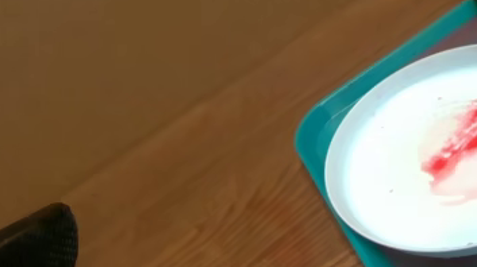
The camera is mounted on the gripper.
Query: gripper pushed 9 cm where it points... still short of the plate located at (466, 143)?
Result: yes
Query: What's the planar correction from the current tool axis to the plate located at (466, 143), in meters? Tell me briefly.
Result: Go 0.123 m to the right and 0.106 m down.
